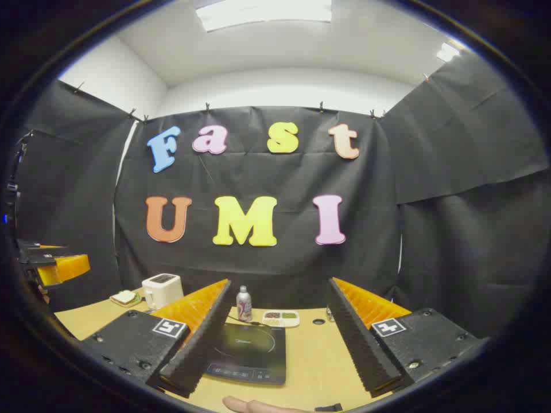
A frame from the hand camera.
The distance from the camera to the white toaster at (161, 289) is 24.2 inches.
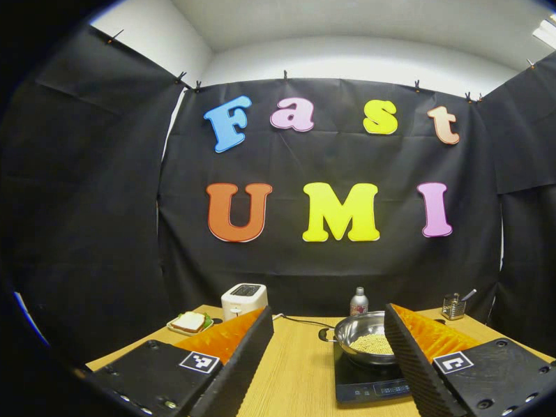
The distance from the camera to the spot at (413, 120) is 36.2 inches.
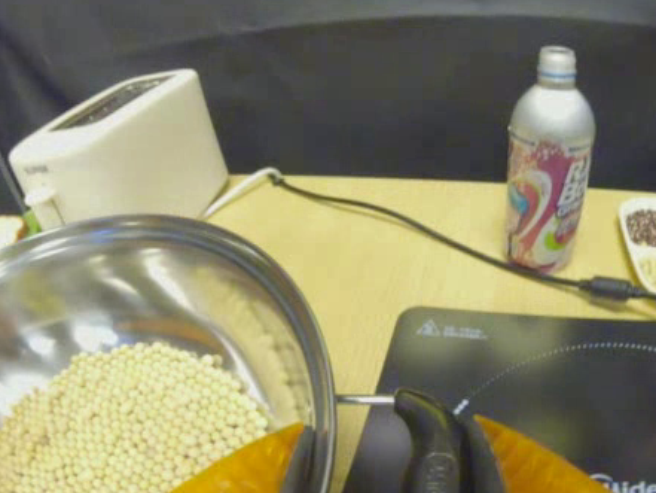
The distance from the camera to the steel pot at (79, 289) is 10.2 inches.
